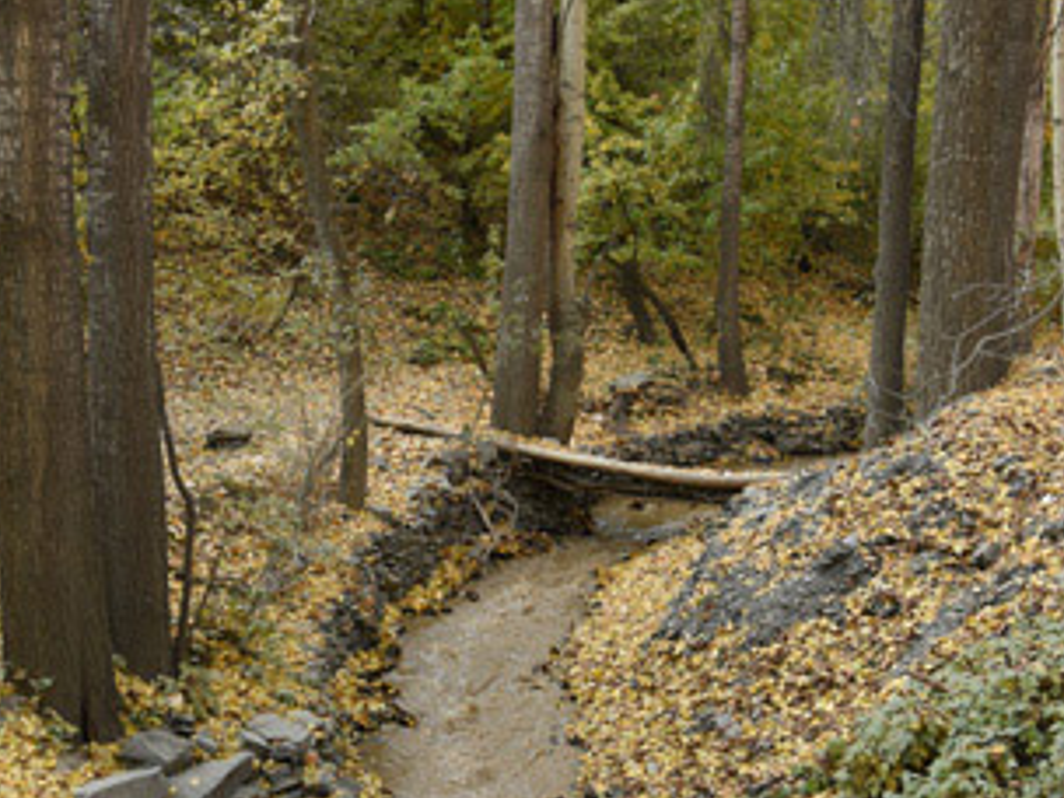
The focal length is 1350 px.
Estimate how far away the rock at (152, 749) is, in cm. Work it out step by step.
Edge pixels: (119, 743), (194, 760)
Physical size ≈ 40.0 cm
Size in the image = √((194 - 119)² + (760 - 743)²) = 77 px
Distance from the camera = focal length · physical size / size in the image = 1350 · 40.0 / 77 = 701.3 cm
